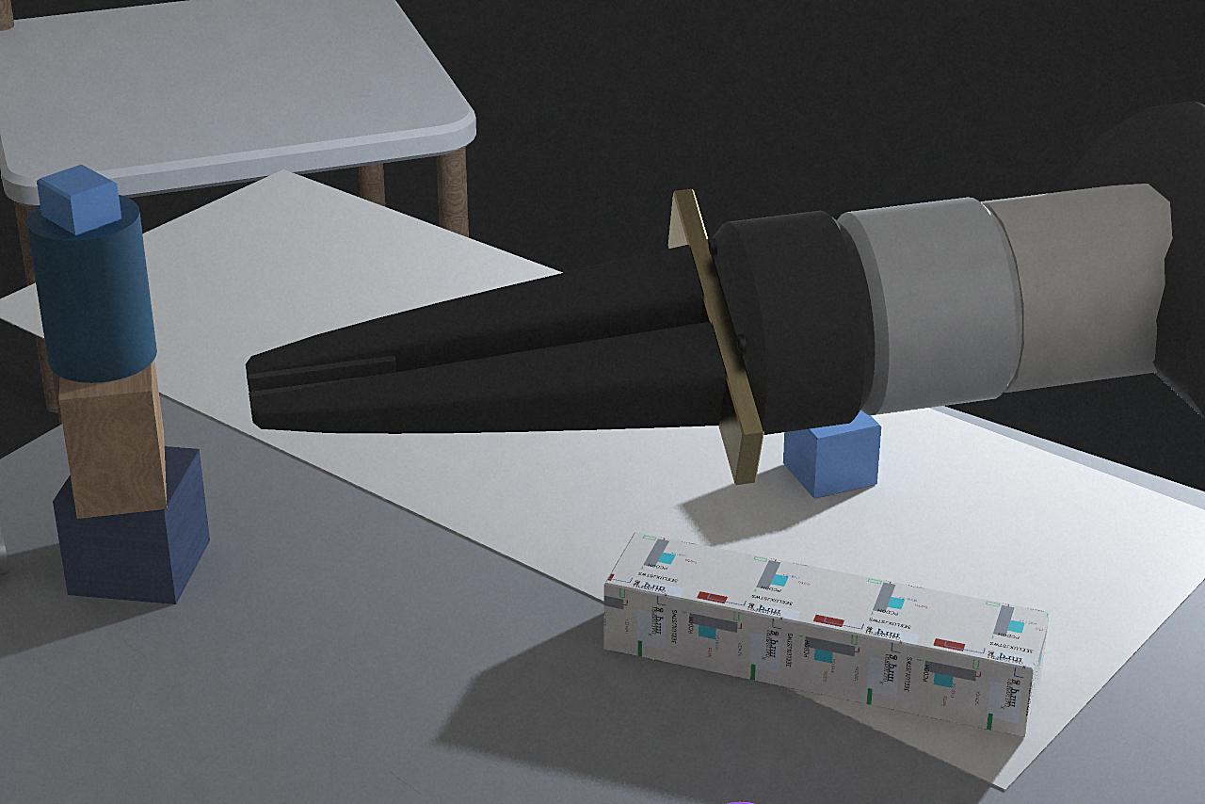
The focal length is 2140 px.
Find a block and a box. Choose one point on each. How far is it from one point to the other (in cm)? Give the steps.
Block: pixel (79, 200), depth ≈ 92.3 cm
Box: pixel (827, 632), depth ≈ 93.7 cm
Offset in the image plane ≈ 37.5 cm
Depth offset = 93.7 - 92.3 = 1.4 cm
Total distance = sqrt(offset in the image plane^2 + depth offset^2) = sqrt(37.5^2 + 1.4^2) = 37.5 cm
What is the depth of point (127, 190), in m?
1.923
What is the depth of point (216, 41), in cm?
218.0
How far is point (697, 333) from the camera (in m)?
0.571
